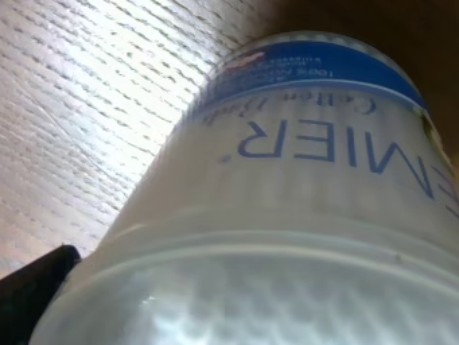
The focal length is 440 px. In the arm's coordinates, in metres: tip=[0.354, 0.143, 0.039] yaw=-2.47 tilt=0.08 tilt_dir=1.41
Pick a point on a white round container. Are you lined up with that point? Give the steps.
White round container: pixel (291, 254)
Where the gripper would land: (295, 156)
Error right in the picture ≈ 0.002 m
Error up in the picture ≈ 0.033 m (measured in the arm's xy plane; from this camera angle, the point appears below the landing spot)
Picture right, in the arm's axes = (cos(yaw), sin(yaw)) = (cos(-2.47), sin(-2.47)) = (-0.783, -0.622)
Picture up, in the arm's axes = (-sin(yaw), cos(yaw)) = (0.622, -0.783)
Move = error right × picture right + error up × picture up = 0.002 × (-0.783, -0.622) + 0.033 × (0.622, -0.783) = (0.019, -0.027) m
Target = tip + move = (0.354, 0.143) + (0.019, -0.027) = (0.373, 0.116) m
Length of the move = √(0.019² + (-0.027)²) = 0.033 m
Lined up (within 0.02 m)? 0.033 ≥ 0.02, so no
